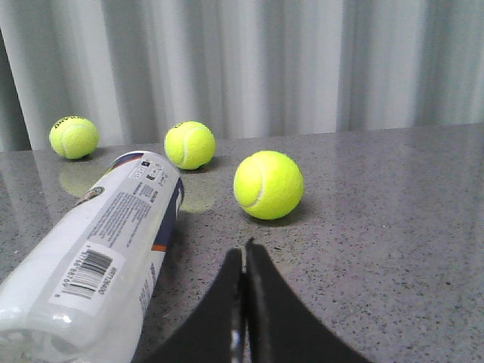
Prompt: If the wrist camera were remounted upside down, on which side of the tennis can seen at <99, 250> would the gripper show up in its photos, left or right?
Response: left

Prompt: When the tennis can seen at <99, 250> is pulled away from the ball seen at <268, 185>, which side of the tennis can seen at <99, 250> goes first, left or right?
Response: left

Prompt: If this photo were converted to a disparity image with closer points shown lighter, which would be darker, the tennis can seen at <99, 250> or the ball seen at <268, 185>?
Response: the ball

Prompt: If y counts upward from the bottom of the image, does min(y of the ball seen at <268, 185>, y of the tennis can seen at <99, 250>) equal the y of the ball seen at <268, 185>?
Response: no

